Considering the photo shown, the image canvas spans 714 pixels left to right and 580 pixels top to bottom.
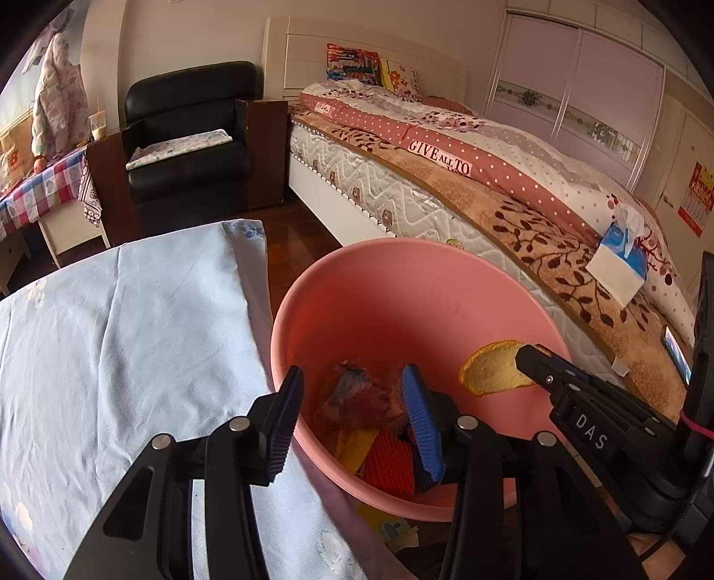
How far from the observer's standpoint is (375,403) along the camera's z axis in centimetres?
28.3

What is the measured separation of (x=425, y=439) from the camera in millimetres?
82

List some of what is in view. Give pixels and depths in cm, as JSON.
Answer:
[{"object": "black armchair", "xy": [187, 130], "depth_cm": 104.2}, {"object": "peel", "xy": [490, 368], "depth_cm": 16.1}, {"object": "crumpled wrapper", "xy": [357, 399], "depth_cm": 27.8}, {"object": "blue cloth", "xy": [125, 339], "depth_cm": 16.7}, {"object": "pink bin", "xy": [401, 291], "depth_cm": 26.9}]

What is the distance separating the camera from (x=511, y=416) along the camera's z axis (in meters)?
0.209

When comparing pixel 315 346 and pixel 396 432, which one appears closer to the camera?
pixel 315 346

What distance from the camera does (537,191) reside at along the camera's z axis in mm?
398

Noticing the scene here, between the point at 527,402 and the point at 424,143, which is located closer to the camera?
the point at 527,402

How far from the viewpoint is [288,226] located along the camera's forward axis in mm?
1179

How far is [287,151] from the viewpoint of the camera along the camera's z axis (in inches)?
45.23

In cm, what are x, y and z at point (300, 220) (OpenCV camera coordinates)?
(-25.6, -38.5, 122.5)

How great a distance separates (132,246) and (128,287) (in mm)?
56

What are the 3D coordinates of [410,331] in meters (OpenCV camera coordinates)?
(0.062, 0.032, 0.305)

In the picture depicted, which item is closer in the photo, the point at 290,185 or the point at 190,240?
the point at 190,240

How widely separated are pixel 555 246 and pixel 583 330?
14.5 cm

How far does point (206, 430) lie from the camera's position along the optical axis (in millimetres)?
138

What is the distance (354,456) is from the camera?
0.779 ft

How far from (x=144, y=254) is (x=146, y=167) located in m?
0.970

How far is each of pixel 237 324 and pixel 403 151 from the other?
605mm
